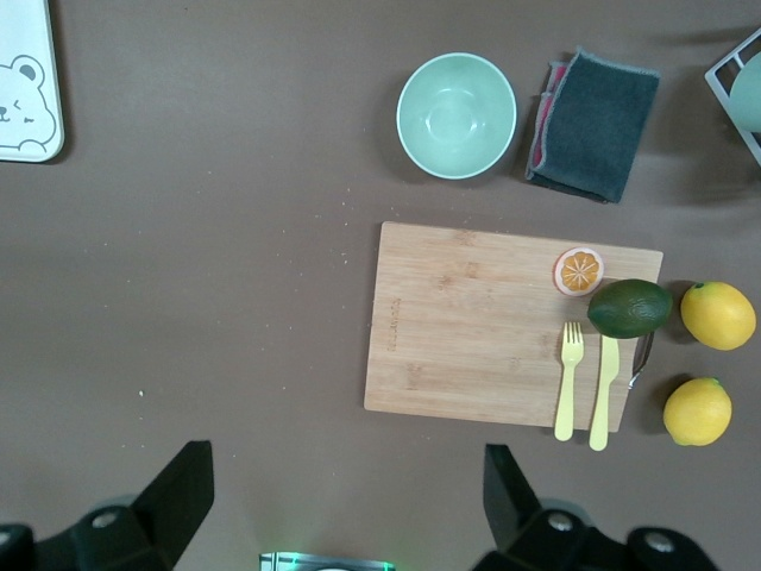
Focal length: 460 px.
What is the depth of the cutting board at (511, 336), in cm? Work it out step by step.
Real size ~ 23.7 cm
Endpoints: (502, 423), (522, 237)
Size in pixels = sqrt((522 - 502)**2 + (423 - 237)**2) = 187 px
Distance from the camera = focal length * real size / size in pixels = 460 * 23.7 / 187 = 58.3 cm
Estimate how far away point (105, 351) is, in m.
0.58
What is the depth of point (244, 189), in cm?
53.2
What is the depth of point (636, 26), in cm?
48.6
